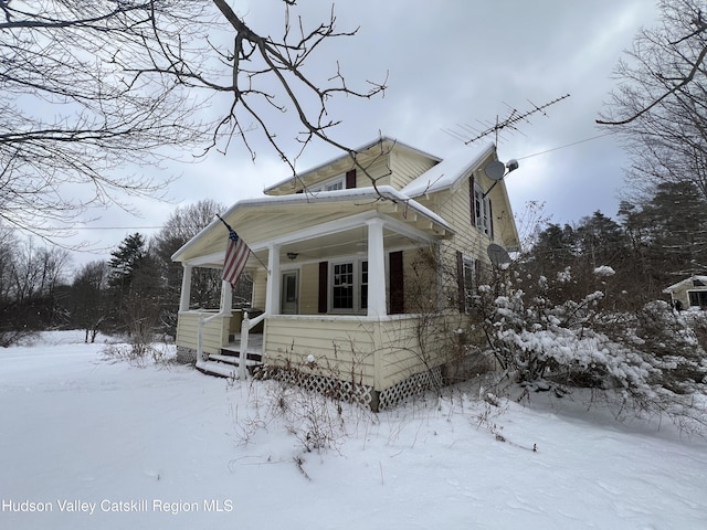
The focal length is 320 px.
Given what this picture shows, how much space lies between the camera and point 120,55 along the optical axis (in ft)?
11.3

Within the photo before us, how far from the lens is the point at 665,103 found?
357 inches

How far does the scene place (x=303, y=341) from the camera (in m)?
6.12

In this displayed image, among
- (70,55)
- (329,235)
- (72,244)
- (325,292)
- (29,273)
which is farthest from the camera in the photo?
(29,273)

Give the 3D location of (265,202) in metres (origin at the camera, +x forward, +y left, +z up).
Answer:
(6.71, 1.87, 1.33)

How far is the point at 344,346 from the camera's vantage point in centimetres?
547

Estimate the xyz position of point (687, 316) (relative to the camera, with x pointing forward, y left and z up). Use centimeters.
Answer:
(609, -646, -99)

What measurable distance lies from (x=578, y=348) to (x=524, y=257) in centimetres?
246

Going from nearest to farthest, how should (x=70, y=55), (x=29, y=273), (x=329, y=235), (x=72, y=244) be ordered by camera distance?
(x=70, y=55) → (x=72, y=244) → (x=329, y=235) → (x=29, y=273)

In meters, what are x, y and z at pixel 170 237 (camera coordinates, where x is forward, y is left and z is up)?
(25.52, 14.80, 2.19)

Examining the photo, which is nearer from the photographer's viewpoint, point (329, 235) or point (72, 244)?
point (72, 244)

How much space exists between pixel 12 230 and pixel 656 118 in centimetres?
1521

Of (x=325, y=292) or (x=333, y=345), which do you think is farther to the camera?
(x=325, y=292)

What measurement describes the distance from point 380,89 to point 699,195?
15.4m

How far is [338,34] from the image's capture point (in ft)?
6.19

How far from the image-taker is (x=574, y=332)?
495 centimetres

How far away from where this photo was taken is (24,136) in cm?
365

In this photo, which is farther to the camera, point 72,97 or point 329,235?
point 329,235

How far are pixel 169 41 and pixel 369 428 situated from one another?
536 centimetres

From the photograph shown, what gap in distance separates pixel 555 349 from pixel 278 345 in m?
4.93

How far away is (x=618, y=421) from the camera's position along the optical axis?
4902 mm

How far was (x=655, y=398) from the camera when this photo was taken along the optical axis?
4.71m

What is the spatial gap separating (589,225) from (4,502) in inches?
1336
